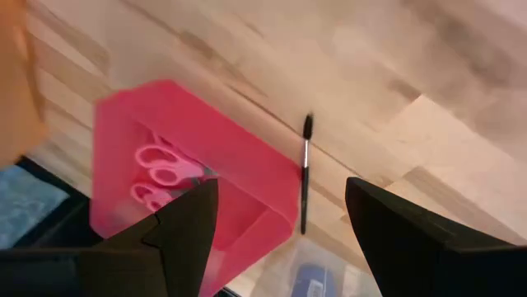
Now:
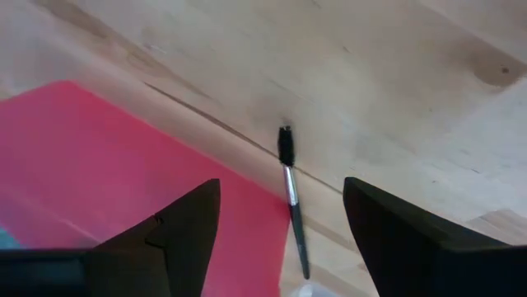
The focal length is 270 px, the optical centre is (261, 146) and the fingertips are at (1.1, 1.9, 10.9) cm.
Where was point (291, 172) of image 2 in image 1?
[308, 144]
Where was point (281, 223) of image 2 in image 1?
[294, 182]
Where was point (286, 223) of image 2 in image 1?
[298, 182]
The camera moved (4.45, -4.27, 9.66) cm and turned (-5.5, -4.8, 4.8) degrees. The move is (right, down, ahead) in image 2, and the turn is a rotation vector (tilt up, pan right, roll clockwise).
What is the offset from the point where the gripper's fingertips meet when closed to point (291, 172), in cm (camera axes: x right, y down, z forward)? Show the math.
Same point in image 1: (308, 144)
Lens distortion: small
With the camera's turn undone = (308, 144) rotated by (5.5, 4.8, -4.8) degrees = (331, 113)
Shift in y = 113 - 172 = -59 px
Pixels from centre = 113 - 146 = -33 px
Depth = (focal length * move down - pixels from centre * move ahead) / shift = (270 * (-4.27) - (-33) * 9.66) / (-59) = (-1152.9 - (-318.78)) / (-59) = -834.12 / (-59) = 14.1 cm
Right of the camera = (x - centre x) * depth / focal length = (291 - 261) * 14.1 / 270 = 1.6 cm
Down from the camera = (y - centre y) * depth / focal length = (172 - 146) * 14.1 / 270 = 1.4 cm
Offset = (right, down, depth) - fingertips = (1.6, 1.4, 14.1) - (1.1, 1.9, 10.9) = (0.5, -0.5, 3.2) cm
If I closed now, would that point be between the fingertips? no
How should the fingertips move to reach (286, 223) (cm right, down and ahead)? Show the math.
Same point in image 1: (298, 182)
Lens distortion: small
With the camera's turn undone = (298, 182) rotated by (5.5, 4.8, -4.8) degrees = (323, 152)
Shift in y = 152 - 223 = -71 px
Pixels from centre = 152 - 146 = 6 px
Depth = (focal length * move down - pixels from centre * move ahead) / shift = (270 * (-4.27) - 6 * 9.66) / (-71) = (-1152.9 - 57.96) / (-71) = -1210.86 / (-71) = 17.1 cm
Right of the camera = (x - centre x) * depth / focal length = (286 - 261) * 17.1 / 270 = 1.6 cm
Down from the camera = (y - centre y) * depth / focal length = (223 - 146) * 17.1 / 270 = 4.9 cm
Offset = (right, down, depth) - fingertips = (1.6, 4.9, 17.1) - (1.1, 1.9, 10.9) = (0.5, 3.0, 6.2) cm
If I closed now, would that point be between the fingertips? no
